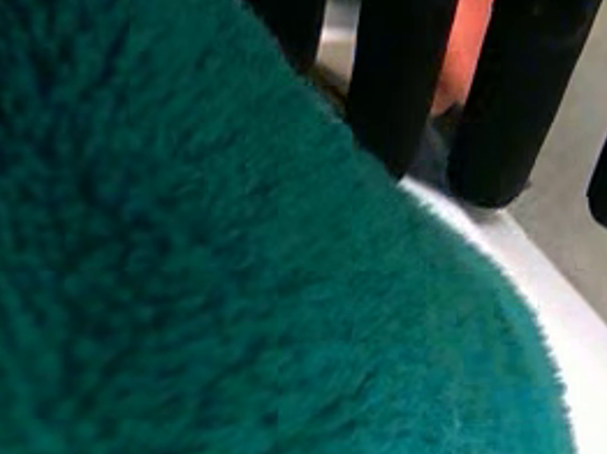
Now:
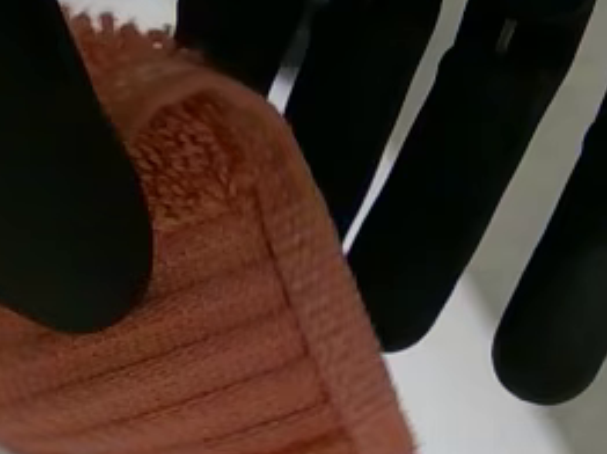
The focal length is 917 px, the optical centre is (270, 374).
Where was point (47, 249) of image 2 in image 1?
on the gripper
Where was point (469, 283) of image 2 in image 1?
out of view
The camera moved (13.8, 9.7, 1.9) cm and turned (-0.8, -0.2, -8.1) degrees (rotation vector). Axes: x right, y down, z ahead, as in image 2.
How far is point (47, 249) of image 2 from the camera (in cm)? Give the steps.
Match in image 1: it moves with the camera, so can't triangulate
Depth ≈ 8.1 cm
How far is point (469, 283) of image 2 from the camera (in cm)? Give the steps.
Match in image 1: out of view, so can't triangulate
Depth ≈ 61.2 cm
